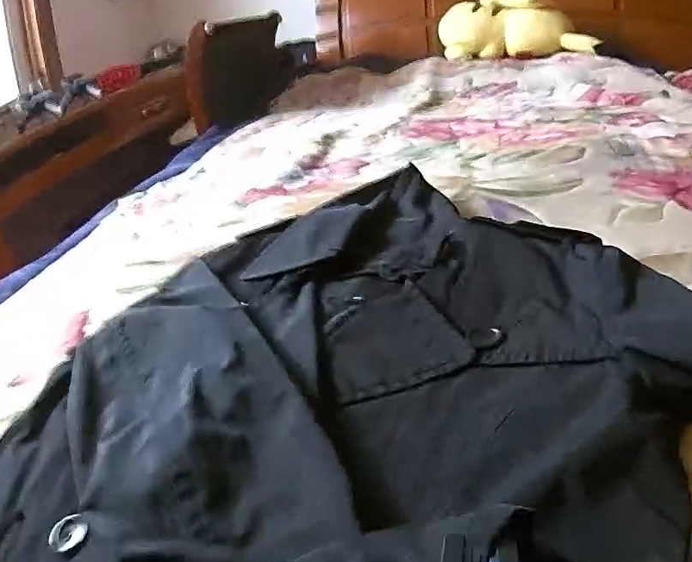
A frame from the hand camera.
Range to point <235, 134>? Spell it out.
One hundred twenty-eight centimetres.
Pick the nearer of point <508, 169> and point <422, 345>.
Point <422, 345>.
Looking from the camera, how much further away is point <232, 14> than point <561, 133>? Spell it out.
One hundred twenty-one centimetres.
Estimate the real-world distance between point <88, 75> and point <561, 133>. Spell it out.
One hundred seventy-two centimetres.
